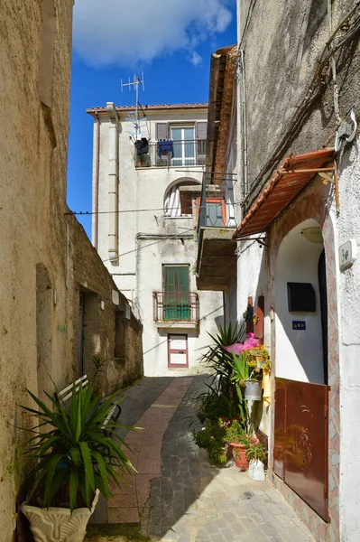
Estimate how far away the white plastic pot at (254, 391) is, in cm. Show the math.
Edges: (253, 380), (253, 401)
True span ≈ 26.1 cm
Span in pixels = 401 − 380 = 21 px
Focal length ≈ 470 px
Depth = focal length × true span ÷ span in pixels = 470 × 26.1 ÷ 21 = 584.1 cm
